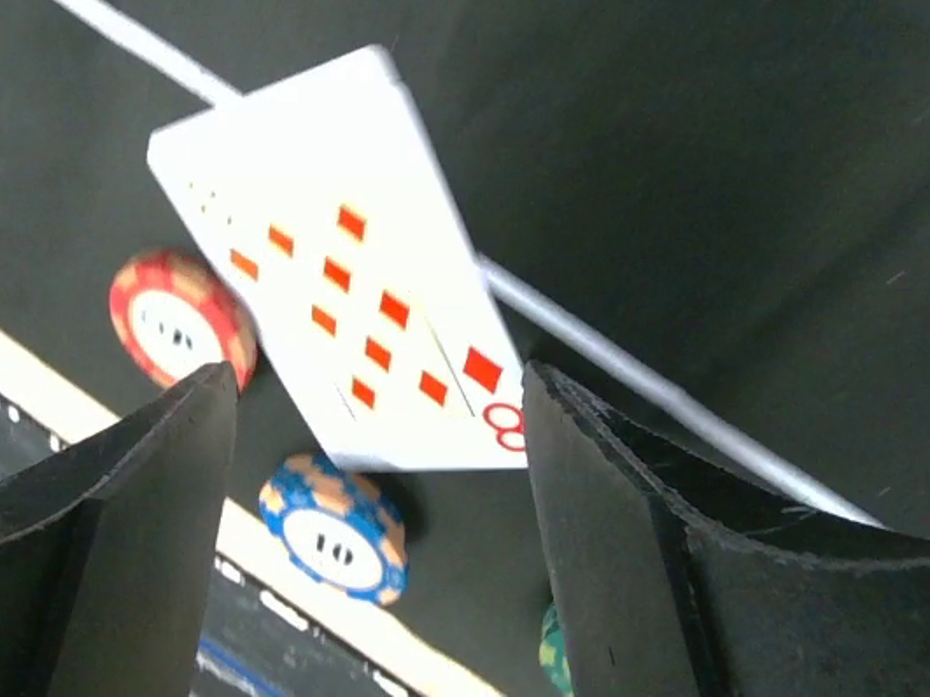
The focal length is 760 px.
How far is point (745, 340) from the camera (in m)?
0.126
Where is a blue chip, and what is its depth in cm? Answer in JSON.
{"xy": [328, 513], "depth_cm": 18.4}
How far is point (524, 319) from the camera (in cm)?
14.4
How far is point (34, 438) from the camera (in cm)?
26.8
